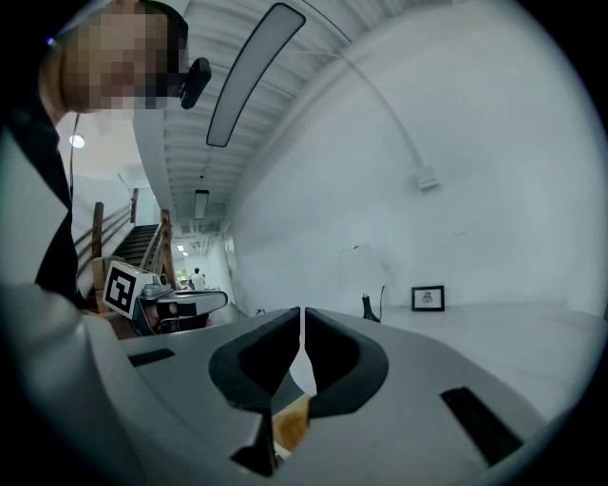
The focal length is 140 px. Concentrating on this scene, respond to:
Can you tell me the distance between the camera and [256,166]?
5.617ft

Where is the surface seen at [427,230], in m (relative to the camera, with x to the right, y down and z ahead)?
(0.556, -0.038, 0.514)

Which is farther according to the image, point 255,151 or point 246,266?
point 246,266

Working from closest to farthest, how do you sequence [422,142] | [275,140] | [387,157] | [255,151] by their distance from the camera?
[422,142] < [387,157] < [275,140] < [255,151]

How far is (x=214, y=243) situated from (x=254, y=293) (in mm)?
2865

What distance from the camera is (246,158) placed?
1.86 m

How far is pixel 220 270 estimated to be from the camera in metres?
4.04

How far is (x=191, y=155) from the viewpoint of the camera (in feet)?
4.63

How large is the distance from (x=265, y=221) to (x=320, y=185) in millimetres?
894

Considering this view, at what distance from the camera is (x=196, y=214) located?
7.953ft

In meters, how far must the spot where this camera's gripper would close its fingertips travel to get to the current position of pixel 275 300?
1.74

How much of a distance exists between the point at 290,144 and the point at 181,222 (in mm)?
3659

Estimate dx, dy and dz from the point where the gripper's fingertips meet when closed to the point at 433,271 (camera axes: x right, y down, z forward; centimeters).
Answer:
(59.7, 9.3, 39.6)

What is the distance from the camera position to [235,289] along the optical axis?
127.78 inches

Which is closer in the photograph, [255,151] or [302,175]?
[302,175]

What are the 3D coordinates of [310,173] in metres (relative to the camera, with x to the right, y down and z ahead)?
(0.057, -0.498, 1.027)

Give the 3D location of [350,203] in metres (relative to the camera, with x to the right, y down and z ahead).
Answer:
(0.281, -0.209, 0.811)

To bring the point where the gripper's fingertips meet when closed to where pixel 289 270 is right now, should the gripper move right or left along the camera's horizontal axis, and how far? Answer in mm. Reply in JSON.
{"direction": "left", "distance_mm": 122}

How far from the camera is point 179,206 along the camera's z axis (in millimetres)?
2487

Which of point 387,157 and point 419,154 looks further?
point 387,157

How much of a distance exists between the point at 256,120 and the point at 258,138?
0.28 meters

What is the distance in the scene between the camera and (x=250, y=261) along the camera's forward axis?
2.15 m

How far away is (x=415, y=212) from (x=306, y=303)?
1.08m

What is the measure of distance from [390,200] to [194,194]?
3.08 m

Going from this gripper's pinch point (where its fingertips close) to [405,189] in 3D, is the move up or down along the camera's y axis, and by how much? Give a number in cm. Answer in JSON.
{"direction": "up", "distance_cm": 28.7}

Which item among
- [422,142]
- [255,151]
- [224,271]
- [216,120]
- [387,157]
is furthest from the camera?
[224,271]

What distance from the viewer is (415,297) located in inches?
21.42
